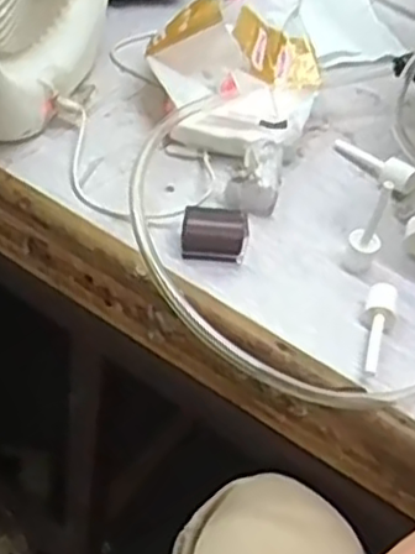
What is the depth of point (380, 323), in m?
0.448
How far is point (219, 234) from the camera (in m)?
0.474
